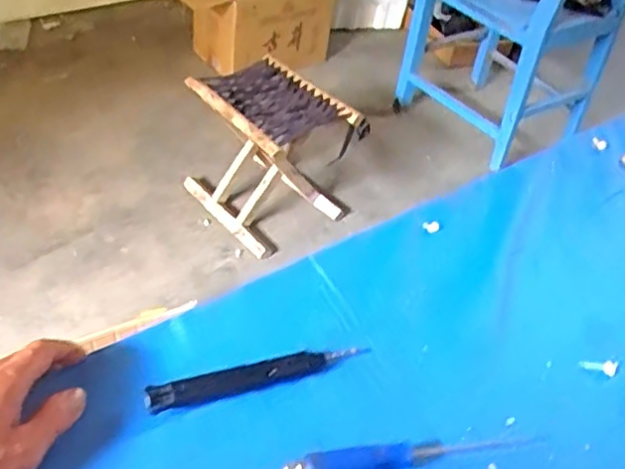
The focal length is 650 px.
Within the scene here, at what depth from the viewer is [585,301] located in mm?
616

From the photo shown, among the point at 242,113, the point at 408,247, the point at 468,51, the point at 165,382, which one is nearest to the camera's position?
the point at 165,382

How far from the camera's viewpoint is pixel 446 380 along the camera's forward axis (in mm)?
528

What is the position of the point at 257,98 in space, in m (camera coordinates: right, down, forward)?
(-0.120, -0.298, 1.434)

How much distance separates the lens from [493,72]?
2.123 meters

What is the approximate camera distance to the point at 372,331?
0.559m

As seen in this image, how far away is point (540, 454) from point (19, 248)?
122.3 centimetres

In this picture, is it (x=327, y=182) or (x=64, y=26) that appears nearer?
(x=327, y=182)

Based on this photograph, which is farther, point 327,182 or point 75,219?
point 327,182

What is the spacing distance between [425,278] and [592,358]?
0.155m

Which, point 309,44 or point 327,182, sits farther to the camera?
point 309,44

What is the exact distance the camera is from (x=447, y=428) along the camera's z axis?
489mm

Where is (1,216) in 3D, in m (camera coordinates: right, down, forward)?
(-0.702, -0.042, 1.455)

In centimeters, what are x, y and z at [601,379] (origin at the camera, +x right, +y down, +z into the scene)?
(23.9, 11.9, 54.8)

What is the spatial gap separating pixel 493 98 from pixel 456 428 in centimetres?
169.0

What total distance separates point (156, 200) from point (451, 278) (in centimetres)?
108.0

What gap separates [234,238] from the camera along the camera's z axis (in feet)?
4.882

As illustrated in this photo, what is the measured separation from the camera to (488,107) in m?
2.016

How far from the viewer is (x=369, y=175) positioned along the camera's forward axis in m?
1.676

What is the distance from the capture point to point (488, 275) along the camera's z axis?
24.66 inches

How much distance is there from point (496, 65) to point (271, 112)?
998 millimetres

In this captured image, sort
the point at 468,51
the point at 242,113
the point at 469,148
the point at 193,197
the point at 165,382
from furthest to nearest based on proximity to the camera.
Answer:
the point at 468,51 > the point at 469,148 > the point at 193,197 > the point at 242,113 > the point at 165,382

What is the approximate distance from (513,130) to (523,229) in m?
1.065
